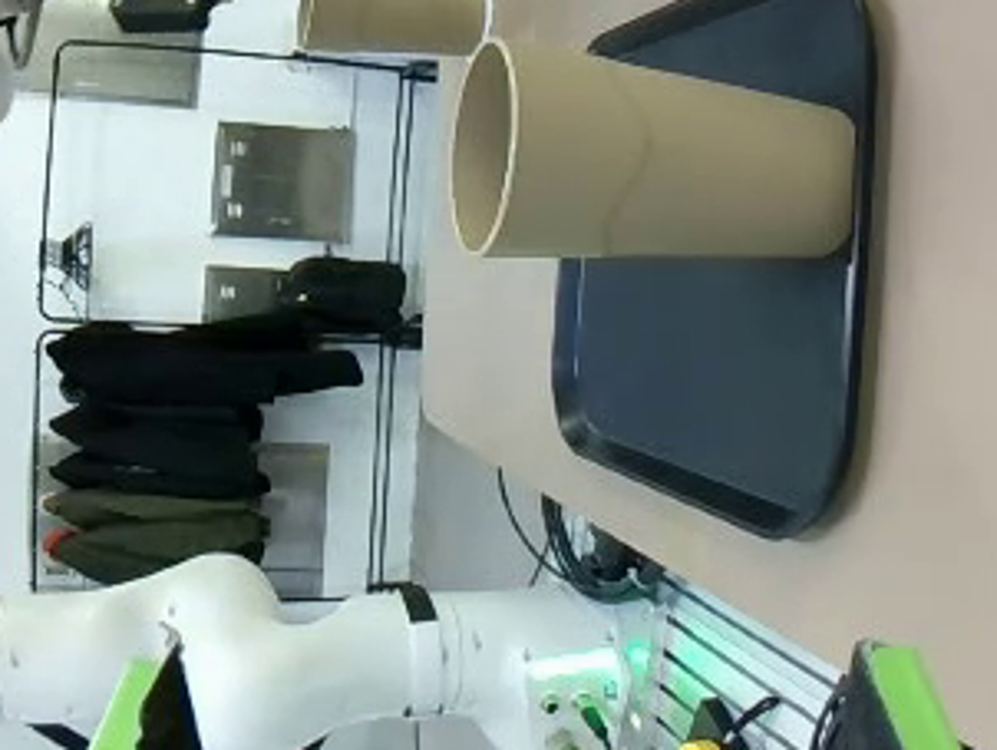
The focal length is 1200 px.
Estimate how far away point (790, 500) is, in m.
0.52
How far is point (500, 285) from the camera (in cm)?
94.9
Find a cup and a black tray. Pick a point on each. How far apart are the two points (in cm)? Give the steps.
Cup: at (589, 156), depth ≈ 43.1 cm
Black tray: at (704, 371), depth ≈ 61.3 cm
Gap across the image ≈ 11.2 cm
Depth gap = 61.3 − 43.1 = 18.2 cm
Straight-line distance = √(gap across the image² + depth gap²) = √(11.2² + 18.2²) = 21.4 cm
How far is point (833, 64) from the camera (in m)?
0.50
